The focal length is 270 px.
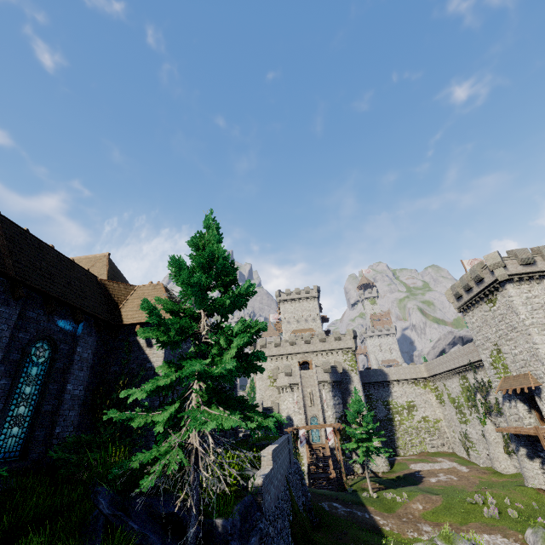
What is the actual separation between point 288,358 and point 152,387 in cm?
4917

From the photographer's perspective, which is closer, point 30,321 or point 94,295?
point 30,321

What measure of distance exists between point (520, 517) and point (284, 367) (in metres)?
32.4

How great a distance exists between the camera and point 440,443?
50.9 m

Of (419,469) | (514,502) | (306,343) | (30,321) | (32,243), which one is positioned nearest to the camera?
(30,321)

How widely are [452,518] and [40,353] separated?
112 ft

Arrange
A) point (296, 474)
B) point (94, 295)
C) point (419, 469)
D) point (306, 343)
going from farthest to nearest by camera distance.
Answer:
point (306, 343), point (419, 469), point (296, 474), point (94, 295)

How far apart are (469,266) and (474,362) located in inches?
565

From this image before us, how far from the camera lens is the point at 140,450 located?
37.1ft

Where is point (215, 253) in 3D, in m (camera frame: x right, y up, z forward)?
(-1.81, 0.61, 8.70)

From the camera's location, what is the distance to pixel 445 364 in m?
48.6

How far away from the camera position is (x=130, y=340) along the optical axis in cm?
1363

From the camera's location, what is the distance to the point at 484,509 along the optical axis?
2397cm

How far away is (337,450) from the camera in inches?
1711

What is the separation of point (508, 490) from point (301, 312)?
1833 inches

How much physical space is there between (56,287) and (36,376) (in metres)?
3.36

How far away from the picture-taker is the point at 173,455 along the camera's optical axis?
598 cm

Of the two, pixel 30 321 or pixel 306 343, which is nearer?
pixel 30 321

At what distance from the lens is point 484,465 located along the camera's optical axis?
137ft

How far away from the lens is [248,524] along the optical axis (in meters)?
8.13

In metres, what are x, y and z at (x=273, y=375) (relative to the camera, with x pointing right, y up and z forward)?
(0.24, -19.39, 51.06)

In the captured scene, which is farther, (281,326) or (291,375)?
(281,326)

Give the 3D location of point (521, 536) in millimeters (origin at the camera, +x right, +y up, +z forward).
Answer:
(18653, -19737, 20406)
